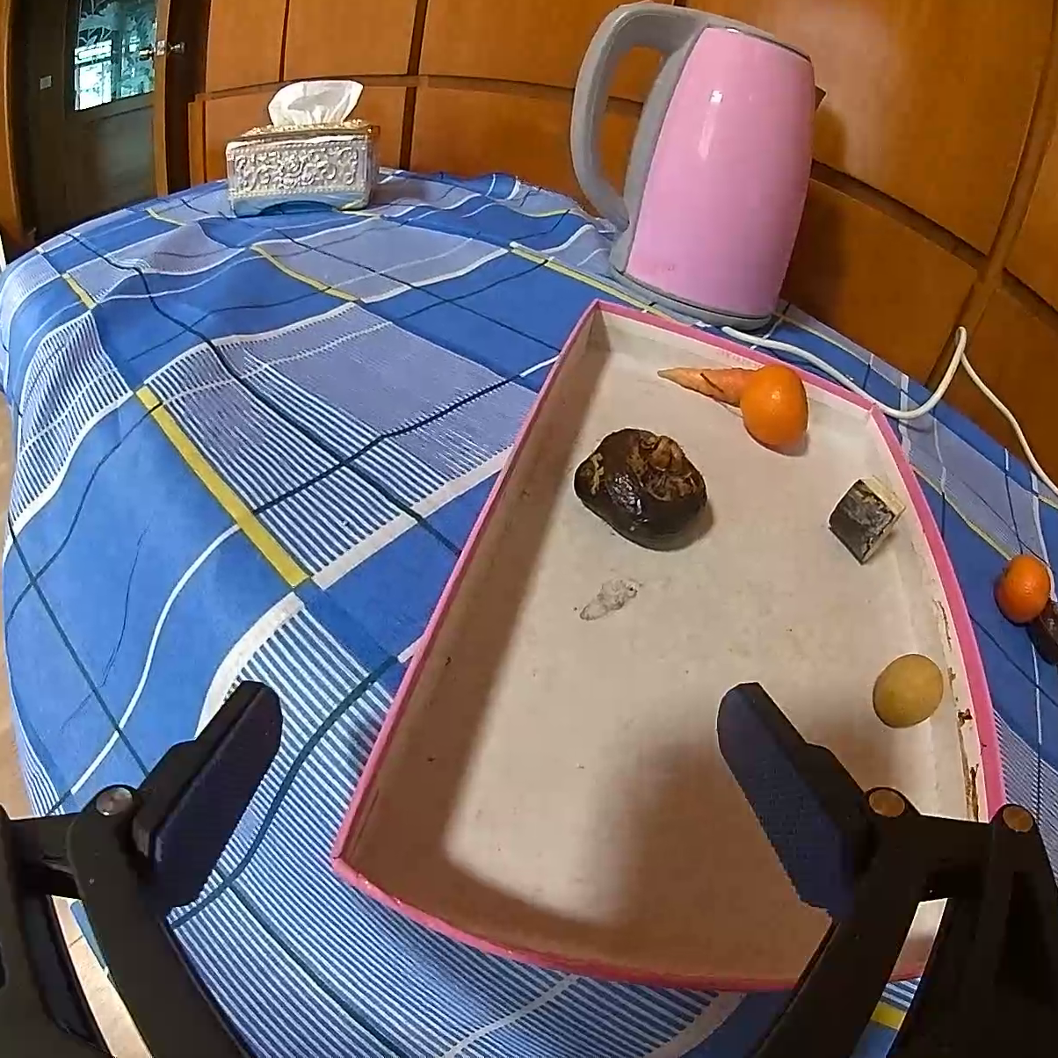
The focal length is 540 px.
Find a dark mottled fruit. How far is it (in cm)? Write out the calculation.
Location: (636, 481)
Edges: (598, 444), (688, 525)
Size in pixels = sqrt((688 - 598)^2 + (525 - 444)^2) = 121 px
Real size: about 4.4 cm
Depth = focal length * real size / size in pixels = 540 * 4.4 / 121 = 19.6 cm
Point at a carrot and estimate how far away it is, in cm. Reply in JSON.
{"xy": [724, 385], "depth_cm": 27.4}
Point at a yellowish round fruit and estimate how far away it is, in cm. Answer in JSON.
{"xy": [909, 683], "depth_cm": 13.8}
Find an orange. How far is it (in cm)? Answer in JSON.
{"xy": [773, 401], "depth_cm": 23.8}
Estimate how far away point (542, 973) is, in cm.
10.4
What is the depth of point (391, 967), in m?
0.108
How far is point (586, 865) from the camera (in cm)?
11.4
